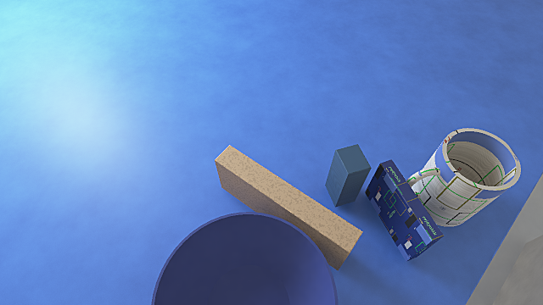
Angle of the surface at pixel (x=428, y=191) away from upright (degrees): 1
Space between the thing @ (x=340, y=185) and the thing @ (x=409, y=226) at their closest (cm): 2
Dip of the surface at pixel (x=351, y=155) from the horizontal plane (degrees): 0
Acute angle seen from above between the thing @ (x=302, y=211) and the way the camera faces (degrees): 53
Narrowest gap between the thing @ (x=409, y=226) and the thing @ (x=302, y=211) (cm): 6
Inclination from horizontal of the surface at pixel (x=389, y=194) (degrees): 90
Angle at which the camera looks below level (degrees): 56
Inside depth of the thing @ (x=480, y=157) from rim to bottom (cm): 10
